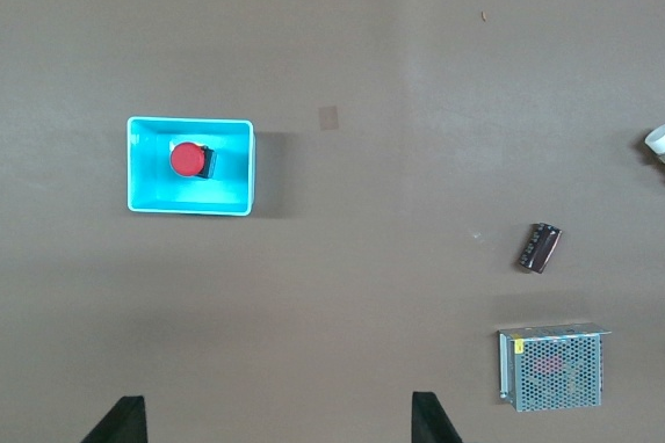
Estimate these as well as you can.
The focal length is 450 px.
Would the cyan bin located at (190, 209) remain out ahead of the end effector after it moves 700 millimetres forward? Nope.
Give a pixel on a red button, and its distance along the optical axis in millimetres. (188, 159), 503 millimetres
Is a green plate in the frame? Nope.
